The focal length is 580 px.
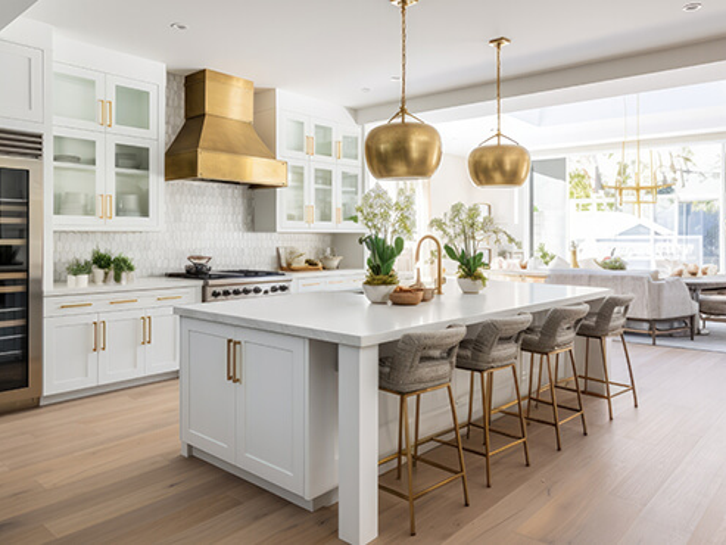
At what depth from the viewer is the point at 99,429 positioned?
389cm

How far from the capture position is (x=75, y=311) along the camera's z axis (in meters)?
4.51

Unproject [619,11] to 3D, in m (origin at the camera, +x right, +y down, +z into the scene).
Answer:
(1.81, -1.85, 4.04)

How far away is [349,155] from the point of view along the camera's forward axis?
23.2 ft

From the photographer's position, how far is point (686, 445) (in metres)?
3.55

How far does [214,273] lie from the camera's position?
580 centimetres

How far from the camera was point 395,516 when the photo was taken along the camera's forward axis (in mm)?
2668

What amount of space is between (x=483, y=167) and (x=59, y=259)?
374cm

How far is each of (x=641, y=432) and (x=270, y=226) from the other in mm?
4173

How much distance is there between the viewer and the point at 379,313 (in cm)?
312

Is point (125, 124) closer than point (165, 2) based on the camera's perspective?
No

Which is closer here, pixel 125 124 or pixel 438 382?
pixel 438 382

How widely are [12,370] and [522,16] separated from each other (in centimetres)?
449

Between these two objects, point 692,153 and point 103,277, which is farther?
point 692,153

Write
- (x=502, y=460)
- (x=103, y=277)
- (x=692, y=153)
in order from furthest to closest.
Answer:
(x=692, y=153)
(x=103, y=277)
(x=502, y=460)

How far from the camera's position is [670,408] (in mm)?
4329

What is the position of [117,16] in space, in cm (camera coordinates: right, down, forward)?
(-180, -187, 425)

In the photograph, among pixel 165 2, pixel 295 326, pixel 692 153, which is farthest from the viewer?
pixel 692 153

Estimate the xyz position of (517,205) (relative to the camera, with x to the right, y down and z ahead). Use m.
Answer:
(3.33, -1.44, 12.32)

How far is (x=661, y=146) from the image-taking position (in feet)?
34.1

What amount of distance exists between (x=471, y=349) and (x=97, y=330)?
10.2 ft

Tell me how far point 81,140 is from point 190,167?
0.89 m

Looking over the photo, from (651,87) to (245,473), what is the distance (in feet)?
16.3
